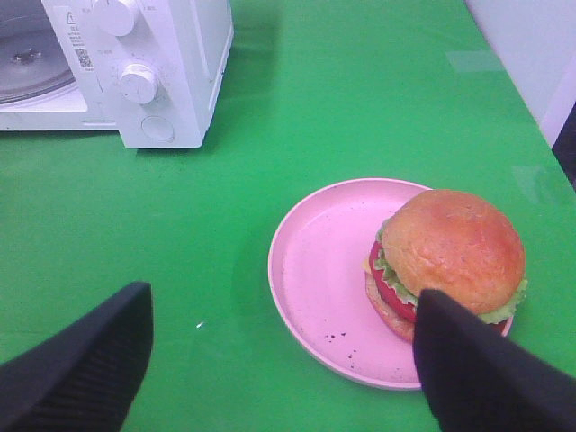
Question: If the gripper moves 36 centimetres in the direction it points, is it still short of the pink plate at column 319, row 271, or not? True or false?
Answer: false

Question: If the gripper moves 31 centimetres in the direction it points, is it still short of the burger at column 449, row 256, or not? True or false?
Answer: false

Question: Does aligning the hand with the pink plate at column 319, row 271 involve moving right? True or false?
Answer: true

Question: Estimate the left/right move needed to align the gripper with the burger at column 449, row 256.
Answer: right by 11.3 centimetres

